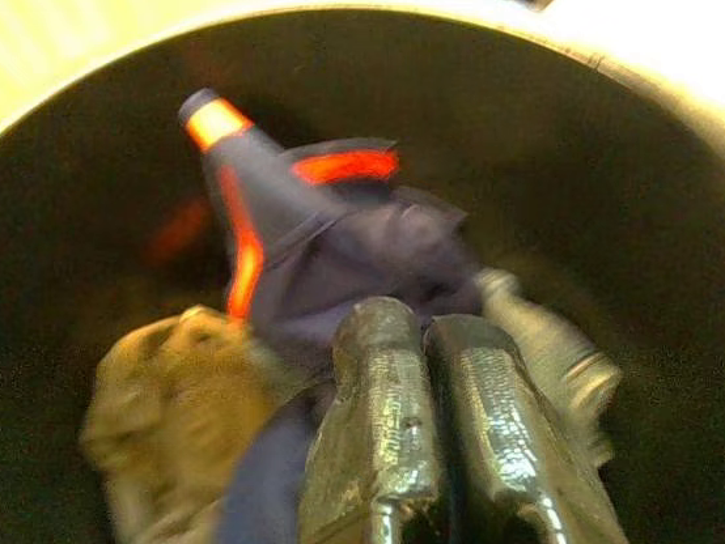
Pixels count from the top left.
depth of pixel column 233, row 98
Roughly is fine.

25 cm.

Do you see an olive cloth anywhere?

Yes.

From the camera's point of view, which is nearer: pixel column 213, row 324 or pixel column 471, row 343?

Pixel column 471, row 343.

